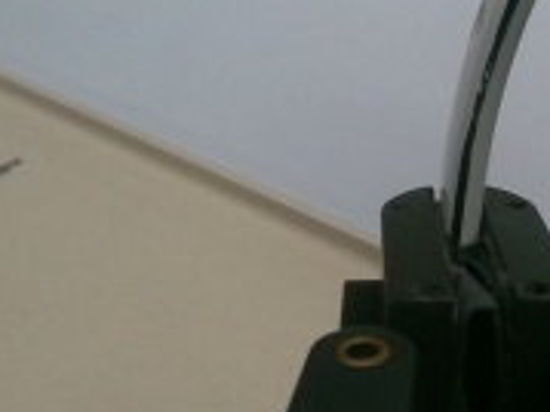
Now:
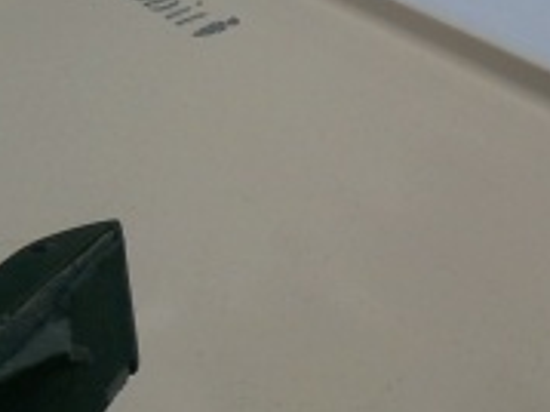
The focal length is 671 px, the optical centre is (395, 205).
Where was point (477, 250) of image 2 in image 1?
[187, 327]
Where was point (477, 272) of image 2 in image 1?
[186, 343]
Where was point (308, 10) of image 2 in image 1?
[75, 144]
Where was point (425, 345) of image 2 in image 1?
[148, 402]
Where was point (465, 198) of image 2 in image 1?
[182, 289]
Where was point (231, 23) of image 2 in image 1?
[15, 163]
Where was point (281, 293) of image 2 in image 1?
[52, 381]
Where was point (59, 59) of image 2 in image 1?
out of view
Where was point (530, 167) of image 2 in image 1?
[229, 257]
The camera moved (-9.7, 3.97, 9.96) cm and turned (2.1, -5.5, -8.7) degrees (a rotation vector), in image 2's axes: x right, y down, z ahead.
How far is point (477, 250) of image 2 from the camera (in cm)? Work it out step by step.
Match in image 1: (187, 327)
Lens distortion: small
With the camera's turn undone = (187, 327) rotated by (-2.1, 5.5, 8.7) degrees = (237, 321)
Shift in x = 237 - 477 = -240 px
Pixels from centre = 237 - 395 = -158 px
Depth = (focal length * move right - pixels from centre * move ahead) / shift = (671 * (-9.7) - (-158) * 9.96) / (-240) = (-6508.7 - (-1573.68)) / (-240) = -4935.02 / (-240) = 20.6 cm
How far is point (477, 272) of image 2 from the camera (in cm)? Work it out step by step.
Match in image 1: (186, 343)
Lens distortion: small
With the camera's turn undone = (186, 343) rotated by (-2.1, 5.5, 8.7) degrees = (234, 337)
Shift in x = 234 - 477 = -243 px
Pixels from centre = 234 - 395 = -161 px
Depth = (focal length * move right - pixels from centre * move ahead) / shift = (671 * (-9.7) - (-161) * 9.96) / (-243) = (-6508.7 - (-1603.56)) / (-243) = -4905.14 / (-243) = 20.2 cm
